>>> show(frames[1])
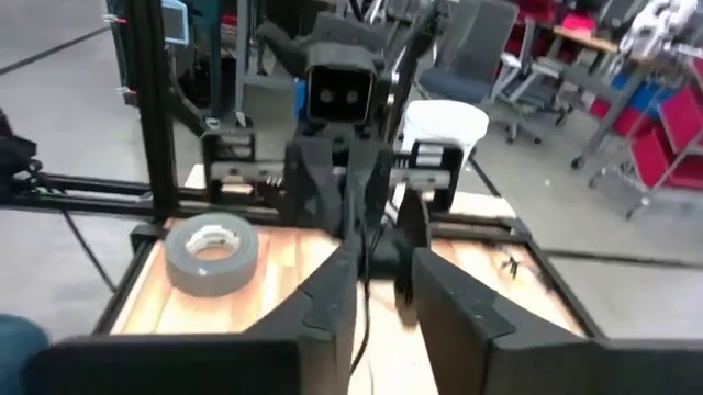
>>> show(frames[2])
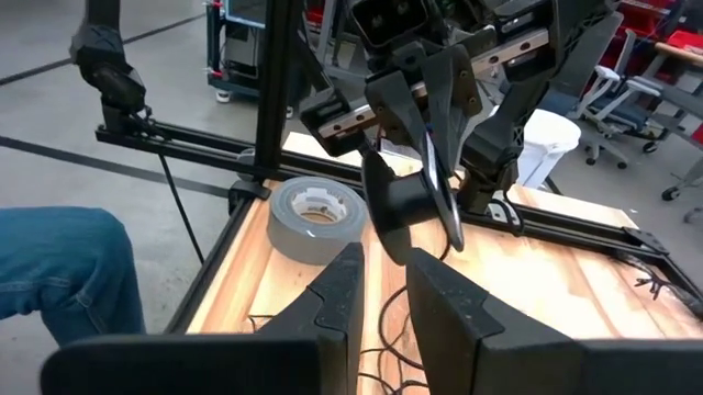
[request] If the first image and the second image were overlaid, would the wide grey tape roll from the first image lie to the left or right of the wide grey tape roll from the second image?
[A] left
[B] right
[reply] A
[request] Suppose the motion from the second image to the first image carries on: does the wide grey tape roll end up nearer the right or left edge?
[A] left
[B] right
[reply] A
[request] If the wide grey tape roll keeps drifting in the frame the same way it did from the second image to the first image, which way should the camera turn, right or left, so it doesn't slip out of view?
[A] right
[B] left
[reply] B
